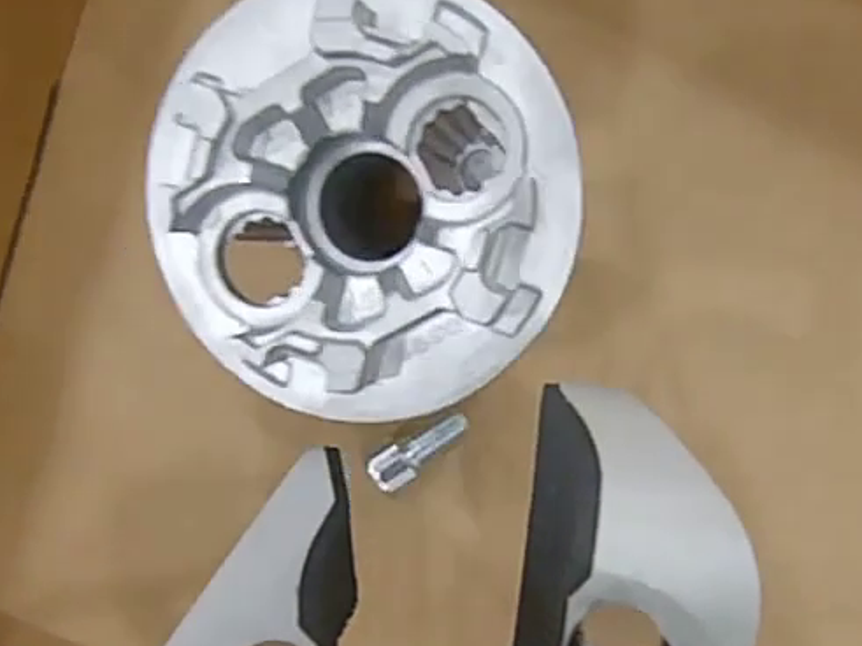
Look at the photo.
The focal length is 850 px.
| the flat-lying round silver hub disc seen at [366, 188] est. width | 57 mm |
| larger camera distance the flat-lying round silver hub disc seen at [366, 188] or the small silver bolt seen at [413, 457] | The small silver bolt |
